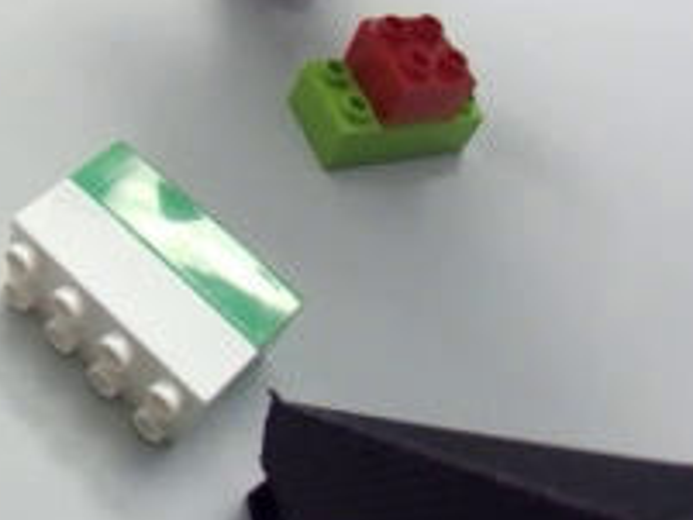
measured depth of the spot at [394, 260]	25.1 centimeters.
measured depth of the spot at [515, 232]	28.1 centimeters.
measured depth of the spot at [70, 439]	18.0 centimeters.
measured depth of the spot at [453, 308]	25.1 centimeters.
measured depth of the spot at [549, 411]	24.6 centimeters.
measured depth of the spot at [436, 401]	23.1 centimeters.
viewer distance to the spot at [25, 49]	23.8 centimeters.
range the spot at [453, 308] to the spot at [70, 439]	12.7 centimeters.
